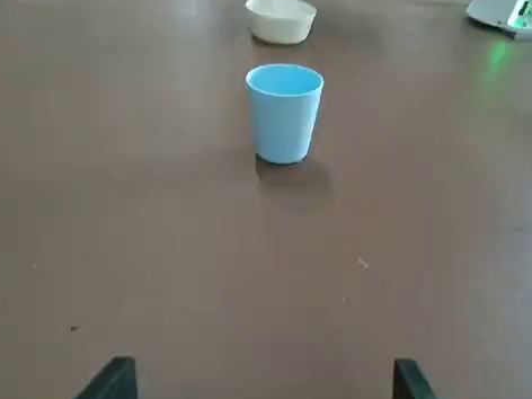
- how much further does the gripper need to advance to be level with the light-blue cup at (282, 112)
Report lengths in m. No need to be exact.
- Around 0.27 m to go.
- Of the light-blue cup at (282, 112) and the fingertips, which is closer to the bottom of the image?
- The fingertips are closer to the bottom edge than the light-blue cup at (282, 112).
